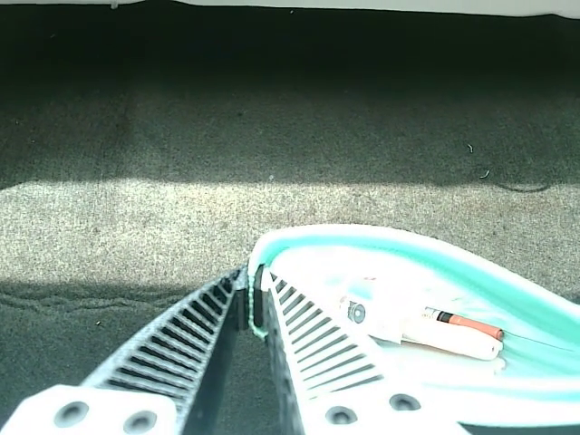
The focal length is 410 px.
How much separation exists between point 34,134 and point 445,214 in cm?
34.0

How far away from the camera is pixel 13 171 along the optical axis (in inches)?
13.13

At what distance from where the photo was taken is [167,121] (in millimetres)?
343

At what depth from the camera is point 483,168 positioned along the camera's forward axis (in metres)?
0.327

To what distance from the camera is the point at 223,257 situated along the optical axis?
0.311m

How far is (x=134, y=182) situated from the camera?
0.329m

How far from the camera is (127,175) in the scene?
0.331 m

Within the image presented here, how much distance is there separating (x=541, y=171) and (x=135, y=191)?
0.322 meters

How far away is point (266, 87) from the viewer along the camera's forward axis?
35.1 centimetres

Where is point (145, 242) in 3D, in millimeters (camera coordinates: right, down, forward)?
(-115, 12, 315)

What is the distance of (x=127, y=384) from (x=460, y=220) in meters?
0.286

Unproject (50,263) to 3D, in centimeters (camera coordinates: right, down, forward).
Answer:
(-18.6, 2.8, 31.2)

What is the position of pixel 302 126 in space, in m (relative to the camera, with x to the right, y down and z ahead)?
(0.006, -0.084, 0.341)

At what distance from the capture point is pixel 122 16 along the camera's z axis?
0.372 m

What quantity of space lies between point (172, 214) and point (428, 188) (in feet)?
0.663

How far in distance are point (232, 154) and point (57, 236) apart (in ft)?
0.490

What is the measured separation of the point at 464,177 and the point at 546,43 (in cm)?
15.3

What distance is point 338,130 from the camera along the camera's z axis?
339mm
